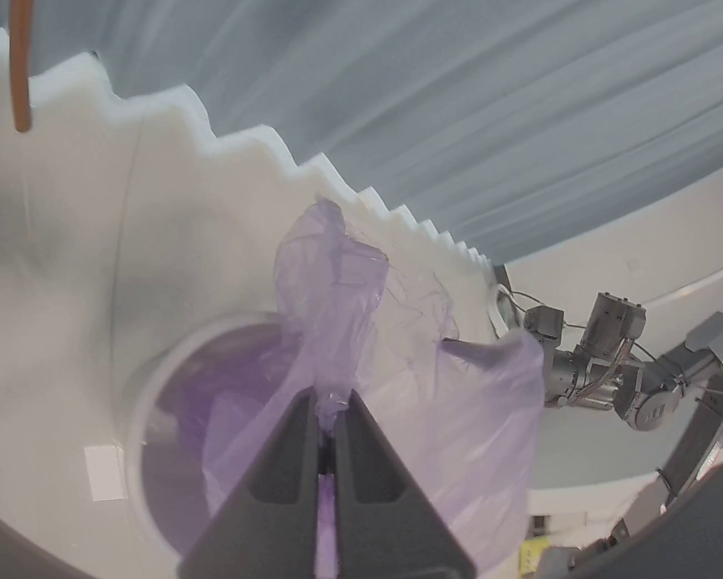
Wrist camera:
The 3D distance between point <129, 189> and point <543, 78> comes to 83.5 centimeters.
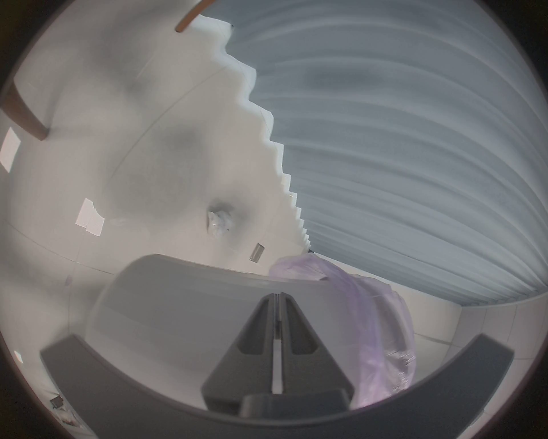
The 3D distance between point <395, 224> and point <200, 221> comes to 100.9 centimeters.
